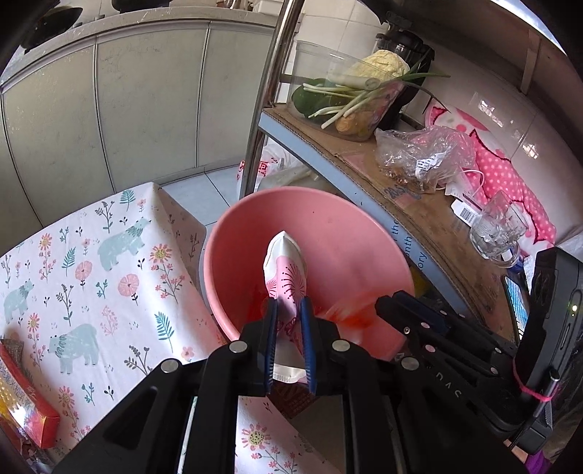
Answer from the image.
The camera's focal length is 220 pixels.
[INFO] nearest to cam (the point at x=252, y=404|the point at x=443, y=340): the point at x=443, y=340
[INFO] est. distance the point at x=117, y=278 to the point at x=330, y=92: 15.7 inches
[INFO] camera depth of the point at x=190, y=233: 12.5 inches
